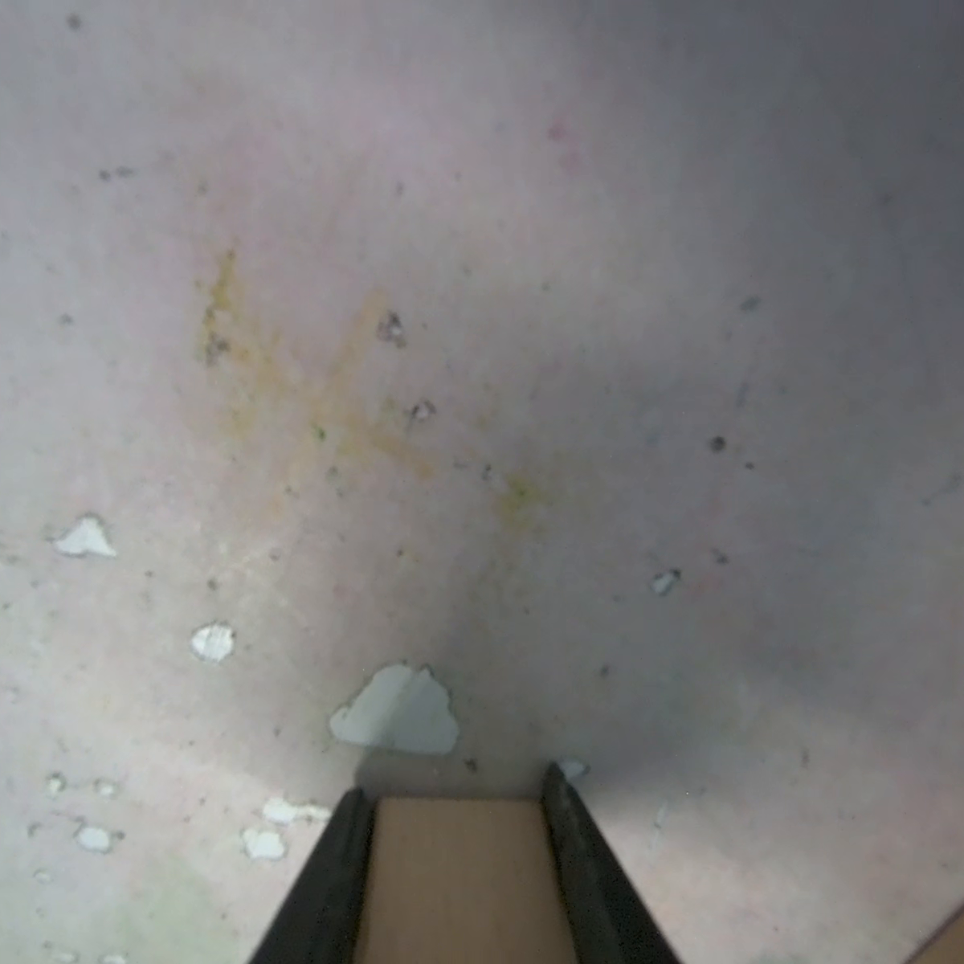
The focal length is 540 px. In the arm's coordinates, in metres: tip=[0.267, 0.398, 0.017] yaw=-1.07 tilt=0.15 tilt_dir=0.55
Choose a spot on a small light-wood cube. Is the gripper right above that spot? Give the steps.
Small light-wood cube: pixel (460, 884)
Where the gripper would land: (446, 805)
Gap right in the picture: about 0.002 m
Gap up in the picture: about 0.005 m, after correcting for the viewing angle (in raw pixels, the point is below the landing spot)
Picture right, in the arm's axes = (cos(yaw), sin(yaw)) = (cos(-1.07), sin(-1.07)) = (0.480, -0.877)
Picture up, in the arm's axes = (-sin(yaw), cos(yaw)) = (0.877, 0.480)
Move = gap right * picture right + gap up * picture up = 0.002 * (0.480, -0.877) + 0.005 * (0.877, 0.480) = (0.005, 0.001) m
Target = tip + move = (0.267, 0.398) + (0.005, 0.001) = (0.272, 0.399) m
Distance to move = sqrt(0.005^2 + 0.001^2) = 0.005 m
Lined up (within 0.02 m)? 0.005 < 0.02, so yes
